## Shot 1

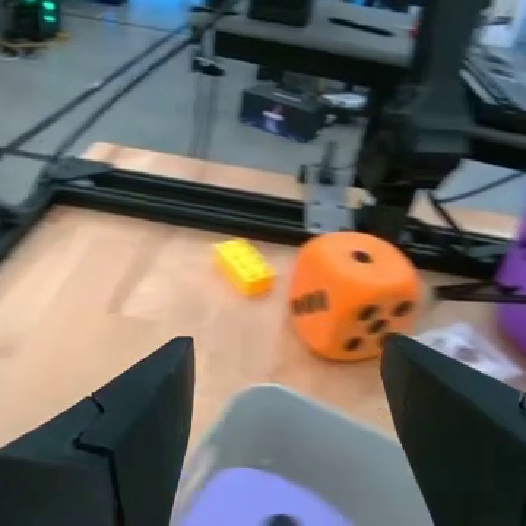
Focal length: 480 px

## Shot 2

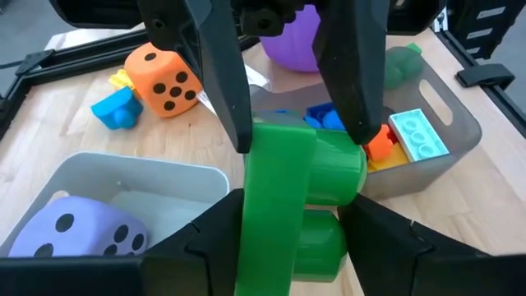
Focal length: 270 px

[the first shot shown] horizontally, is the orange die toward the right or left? right
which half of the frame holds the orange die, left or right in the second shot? left
